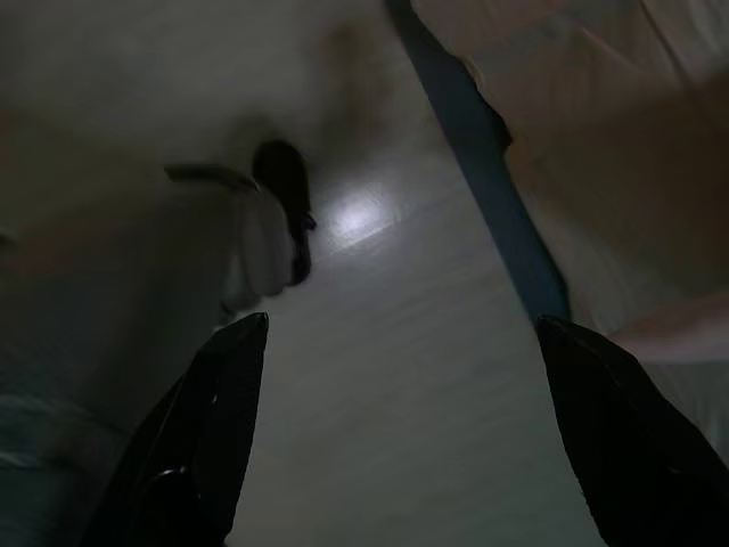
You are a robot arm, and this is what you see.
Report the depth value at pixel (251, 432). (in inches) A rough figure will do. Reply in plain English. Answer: I'd estimate 4 inches.
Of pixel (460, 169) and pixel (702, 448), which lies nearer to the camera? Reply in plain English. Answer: That's pixel (702, 448).
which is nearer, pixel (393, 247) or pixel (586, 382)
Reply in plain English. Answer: pixel (586, 382)
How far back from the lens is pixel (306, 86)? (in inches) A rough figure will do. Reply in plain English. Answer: Somewhere near 22 inches.
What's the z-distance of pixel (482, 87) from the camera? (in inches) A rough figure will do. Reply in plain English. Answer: Its depth is about 20 inches.
